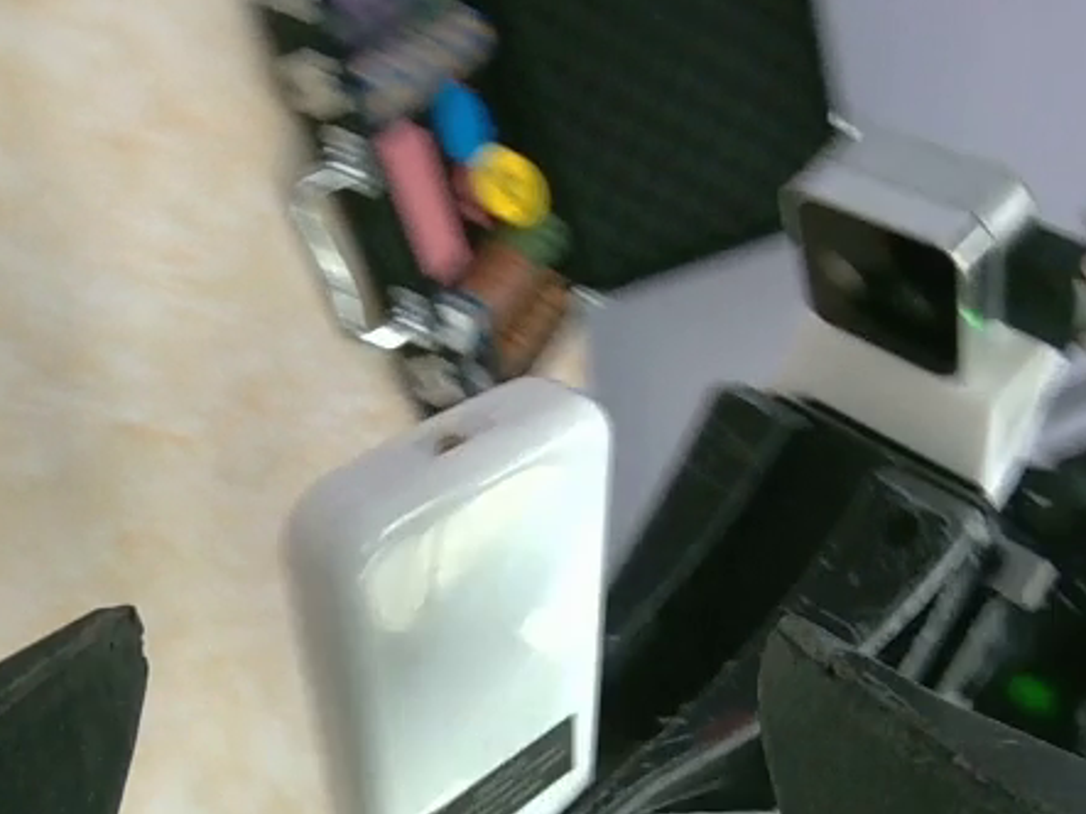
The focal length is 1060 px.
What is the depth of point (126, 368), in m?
0.470
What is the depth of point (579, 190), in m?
0.787
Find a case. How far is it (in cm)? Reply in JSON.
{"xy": [643, 77], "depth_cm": 74.2}
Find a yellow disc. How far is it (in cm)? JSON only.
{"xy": [506, 185], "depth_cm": 72.7}
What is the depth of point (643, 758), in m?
0.210
